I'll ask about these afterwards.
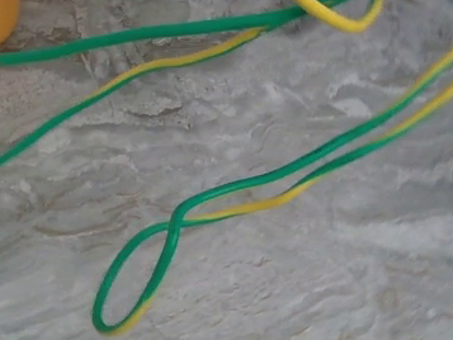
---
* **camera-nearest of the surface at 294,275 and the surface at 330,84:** The surface at 294,275.
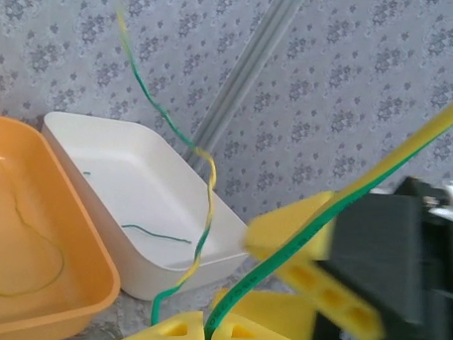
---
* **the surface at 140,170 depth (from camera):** 78.3 cm.
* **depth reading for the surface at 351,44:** 76.0 cm.
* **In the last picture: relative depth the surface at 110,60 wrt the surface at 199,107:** -23.3 cm.
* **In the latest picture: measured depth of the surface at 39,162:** 54.9 cm.
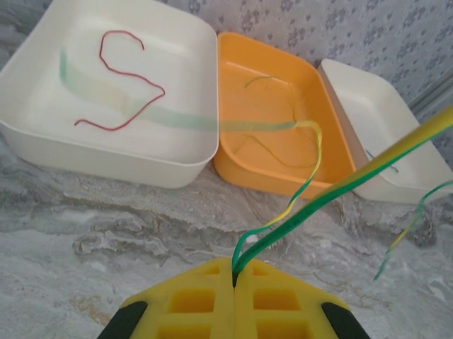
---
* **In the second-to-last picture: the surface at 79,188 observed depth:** 52.1 cm.
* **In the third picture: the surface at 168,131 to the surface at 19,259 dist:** 25.1 cm.
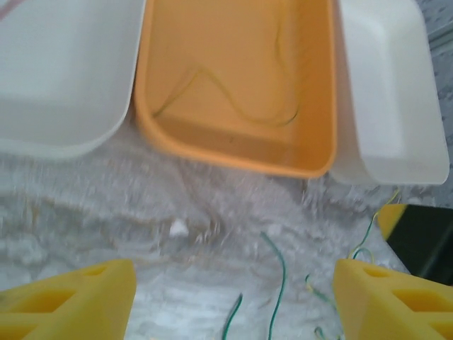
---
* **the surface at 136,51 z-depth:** 22.9 cm.
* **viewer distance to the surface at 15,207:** 23.5 cm.
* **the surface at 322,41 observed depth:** 38.9 cm.
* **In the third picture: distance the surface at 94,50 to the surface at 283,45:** 39.8 cm.
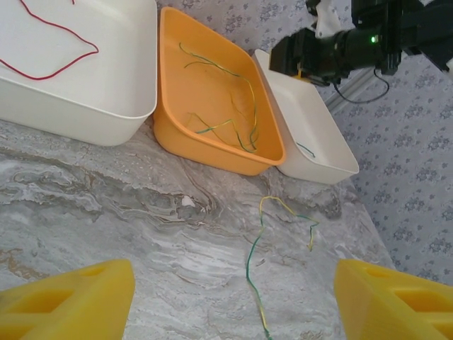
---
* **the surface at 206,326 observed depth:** 32.5 cm.
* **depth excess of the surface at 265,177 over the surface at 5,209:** 29.6 cm.
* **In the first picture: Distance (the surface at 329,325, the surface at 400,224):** 10.3 cm.
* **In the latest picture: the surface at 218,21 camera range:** 64.2 cm.
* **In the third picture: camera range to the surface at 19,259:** 27.7 cm.
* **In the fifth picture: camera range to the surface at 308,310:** 43.5 cm.
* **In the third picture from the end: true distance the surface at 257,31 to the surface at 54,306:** 59.2 cm.
